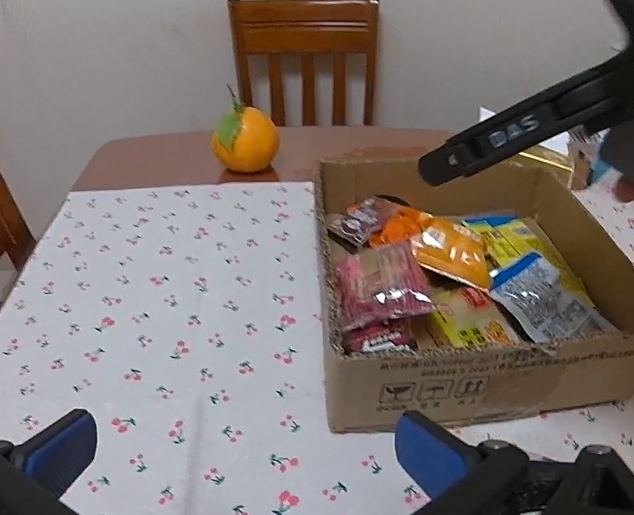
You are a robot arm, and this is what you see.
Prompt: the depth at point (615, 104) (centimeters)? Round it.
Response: 17 centimeters or so.

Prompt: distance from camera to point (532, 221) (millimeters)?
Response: Close to 490 millimeters.

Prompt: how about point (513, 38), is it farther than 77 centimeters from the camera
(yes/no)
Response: Yes.

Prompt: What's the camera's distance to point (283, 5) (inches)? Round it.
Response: 43 inches, roughly.

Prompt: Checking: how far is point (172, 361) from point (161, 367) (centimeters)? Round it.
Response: Somewhere around 1 centimeter.

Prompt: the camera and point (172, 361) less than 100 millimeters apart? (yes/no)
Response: No.

